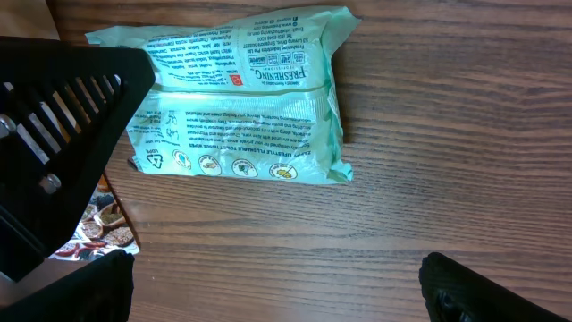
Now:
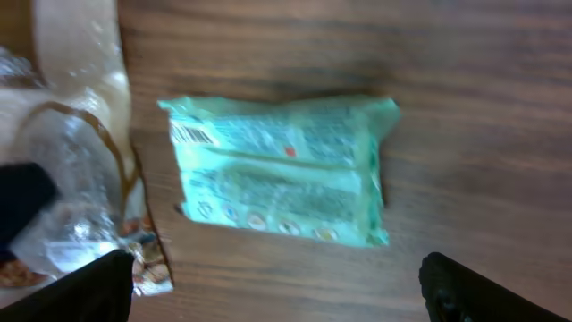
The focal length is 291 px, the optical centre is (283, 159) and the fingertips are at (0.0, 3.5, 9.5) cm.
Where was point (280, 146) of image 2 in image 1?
[224, 73]
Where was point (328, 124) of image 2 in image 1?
[274, 39]
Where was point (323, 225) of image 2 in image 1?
[279, 162]
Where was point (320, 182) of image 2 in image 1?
[271, 111]
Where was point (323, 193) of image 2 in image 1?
[275, 125]
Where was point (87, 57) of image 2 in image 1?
out of view
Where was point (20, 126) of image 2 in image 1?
out of view
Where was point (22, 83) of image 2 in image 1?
out of view
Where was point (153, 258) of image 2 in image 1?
[113, 220]
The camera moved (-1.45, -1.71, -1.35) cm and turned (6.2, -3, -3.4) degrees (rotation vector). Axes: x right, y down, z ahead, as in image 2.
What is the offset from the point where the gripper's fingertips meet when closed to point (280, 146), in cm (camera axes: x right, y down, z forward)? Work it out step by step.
In image 1: (224, 73)
Lens distortion: small
Corrected for the turn = (224, 73) rotated by (-6.2, 3, 3.4) degrees = (245, 104)
Parallax in y = 104 - 146 = -42 px
Pixels from centre = 104 - 159 = -55 px
Depth = (focal length * move down - pixels from centre * move ahead) / parallax = (291 * (-1.71) - (-55) * (-1.35)) / (-42) = (-497.61 - 74.25) / (-42) = -571.86 / (-42) = 13.6 cm
Right of the camera = (x - centre x) * depth / focal length = (280 - 283) * 13.6 / 291 = -0.1 cm
Down from the camera = (y - centre y) * depth / focal length = (146 - 159) * 13.6 / 291 = -0.6 cm
Offset = (right, down, depth) - fingertips = (-0.1, -0.6, 13.6) - (0.0, 3.5, 9.5) = (-0.1, -4.1, 4.1) cm
Between the fingers? no
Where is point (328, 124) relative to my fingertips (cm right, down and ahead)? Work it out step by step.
In image 1: (274, 39)
Lens distortion: small
Corrected for the turn = (274, 39) rotated by (-6.2, 3, 3.4) degrees = (295, 74)
Parallax in y = 74 - 124 = -50 px
Pixels from centre = 74 - 159 = -85 px
Depth = (focal length * move down - pixels from centre * move ahead) / parallax = (291 * (-1.71) - (-85) * (-1.35)) / (-50) = (-497.61 - 114.75) / (-50) = -612.36 / (-50) = 12.2 cm
Right of the camera = (x - centre x) * depth / focal length = (328 - 283) * 12.2 / 291 = 1.9 cm
Down from the camera = (y - centre y) * depth / focal length = (124 - 159) * 12.2 / 291 = -1.5 cm
Offset = (right, down, depth) - fingertips = (1.9, -1.5, 12.2) - (0.0, 3.5, 9.5) = (1.9, -5.0, 2.7) cm
Between the fingers? no
